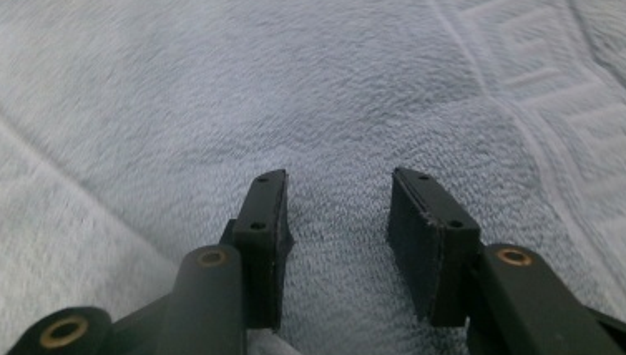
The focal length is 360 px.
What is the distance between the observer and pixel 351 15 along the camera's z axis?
178 millimetres

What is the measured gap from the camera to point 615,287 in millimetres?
95

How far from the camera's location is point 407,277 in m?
0.092

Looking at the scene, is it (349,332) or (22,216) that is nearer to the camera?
(349,332)

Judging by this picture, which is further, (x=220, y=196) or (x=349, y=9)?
(x=349, y=9)

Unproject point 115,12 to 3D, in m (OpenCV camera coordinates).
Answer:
(-0.106, -0.089, 0.191)

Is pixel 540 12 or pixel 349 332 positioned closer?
pixel 349 332

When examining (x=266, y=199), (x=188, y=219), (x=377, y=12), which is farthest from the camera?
(x=377, y=12)

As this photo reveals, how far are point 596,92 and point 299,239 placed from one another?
0.134 metres

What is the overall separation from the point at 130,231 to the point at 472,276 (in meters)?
0.107

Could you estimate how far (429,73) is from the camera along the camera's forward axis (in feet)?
0.520

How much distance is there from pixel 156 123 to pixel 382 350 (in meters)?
0.130

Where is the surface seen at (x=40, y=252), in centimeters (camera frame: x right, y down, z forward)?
(-10.3, 2.9, 13.4)

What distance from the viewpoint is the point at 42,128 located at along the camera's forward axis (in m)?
0.162

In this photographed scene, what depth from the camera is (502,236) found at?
106 millimetres

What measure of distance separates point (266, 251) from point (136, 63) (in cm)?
14.5

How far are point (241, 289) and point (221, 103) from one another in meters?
0.117

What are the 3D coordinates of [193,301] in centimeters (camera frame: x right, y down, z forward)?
(-2.0, 2.0, 5.9)

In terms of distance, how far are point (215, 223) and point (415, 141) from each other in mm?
78

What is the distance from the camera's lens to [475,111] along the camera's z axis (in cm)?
14.6

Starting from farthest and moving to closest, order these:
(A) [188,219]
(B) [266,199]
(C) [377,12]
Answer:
(C) [377,12]
(A) [188,219]
(B) [266,199]

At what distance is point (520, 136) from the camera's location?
0.140 meters

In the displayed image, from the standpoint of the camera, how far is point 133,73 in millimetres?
174
